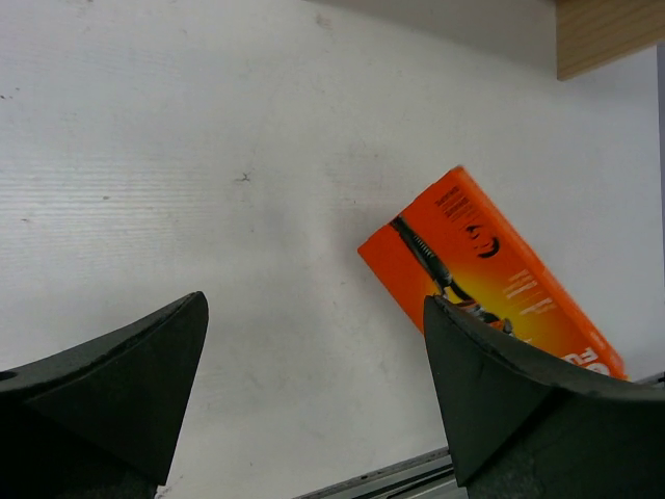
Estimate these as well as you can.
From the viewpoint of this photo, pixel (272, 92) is 0.359 m away.
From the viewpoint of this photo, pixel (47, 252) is 0.282 m away.
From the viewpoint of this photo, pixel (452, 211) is 0.283 m away.
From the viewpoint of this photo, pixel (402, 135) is 0.424 m away.
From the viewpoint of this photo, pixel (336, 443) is 0.386 m away.
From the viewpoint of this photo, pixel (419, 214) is 0.296 m away.
